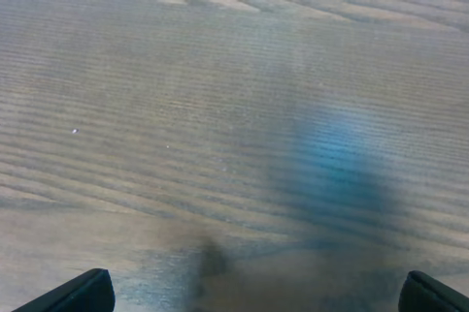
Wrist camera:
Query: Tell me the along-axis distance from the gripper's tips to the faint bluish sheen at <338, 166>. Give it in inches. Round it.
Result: 4
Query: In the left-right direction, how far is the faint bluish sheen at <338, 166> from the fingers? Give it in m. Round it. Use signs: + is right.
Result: 0.05
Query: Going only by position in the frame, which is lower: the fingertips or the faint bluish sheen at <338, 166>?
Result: the fingertips
